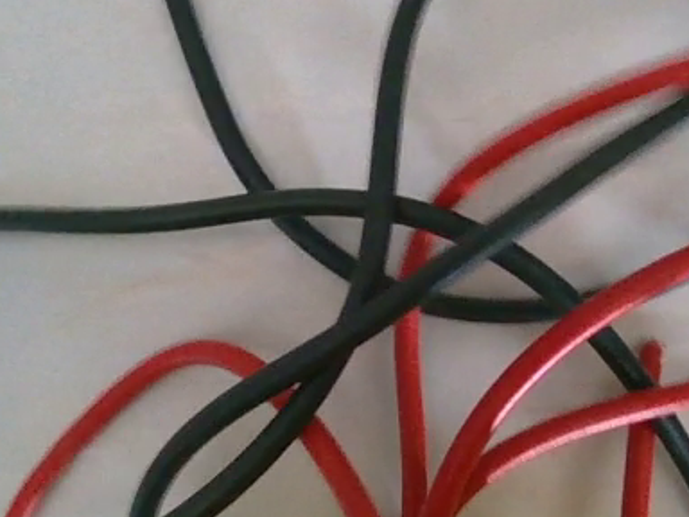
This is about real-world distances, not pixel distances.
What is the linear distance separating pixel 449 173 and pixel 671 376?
3.9cm

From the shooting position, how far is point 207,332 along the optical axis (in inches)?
3.73

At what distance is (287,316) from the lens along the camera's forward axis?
0.094 metres

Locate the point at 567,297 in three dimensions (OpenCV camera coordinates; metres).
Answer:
(0.027, 0.005, 0.084)

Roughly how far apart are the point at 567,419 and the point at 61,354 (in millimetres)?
67

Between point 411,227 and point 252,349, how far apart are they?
0.088 feet

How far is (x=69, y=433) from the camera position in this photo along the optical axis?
95mm

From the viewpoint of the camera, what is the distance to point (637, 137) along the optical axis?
0.076 meters

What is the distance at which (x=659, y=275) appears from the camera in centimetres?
7.4

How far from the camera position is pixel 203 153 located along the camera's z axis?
3.76 inches

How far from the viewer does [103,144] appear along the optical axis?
97 millimetres

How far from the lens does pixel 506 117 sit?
0.299 ft

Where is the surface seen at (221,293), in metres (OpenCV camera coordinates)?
(-0.016, 0.005, 0.095)

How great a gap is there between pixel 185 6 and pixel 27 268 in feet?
0.133

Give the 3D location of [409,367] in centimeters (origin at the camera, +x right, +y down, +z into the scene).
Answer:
(0.8, 1.4, 8.9)

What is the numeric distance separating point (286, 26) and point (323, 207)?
25 millimetres

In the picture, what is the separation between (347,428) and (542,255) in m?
0.034

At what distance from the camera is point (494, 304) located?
0.089 m
